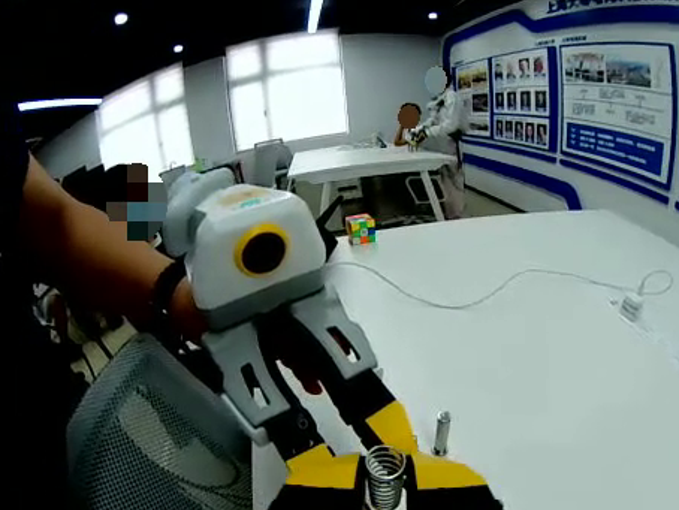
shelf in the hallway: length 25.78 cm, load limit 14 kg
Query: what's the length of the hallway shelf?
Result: the hallway shelf is 25.78 cm long.
Query: Estimate the camera's range to the surface at column 501, row 284. Give it in m.
Result: 0.49
Query: Is the surface at column 613, row 205 farther from the camera than the colour cube at column 362, row 229, or is it the other way around?
Result: surface at column 613, row 205
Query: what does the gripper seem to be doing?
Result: picking up or holding a metal spring
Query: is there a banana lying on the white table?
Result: no, there's no banana on the table.
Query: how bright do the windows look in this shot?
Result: they're very bright and look washed out to white.
Query: quick q: the surface at column 512, row 177 farther from cam than the surface at column 253, row 145? True or false?
Result: false
Query: If you stretched a string from the colour cube at column 362, row 229 straight to the surface at column 537, row 501, how long would it be? Give it in m.
Result: 0.63
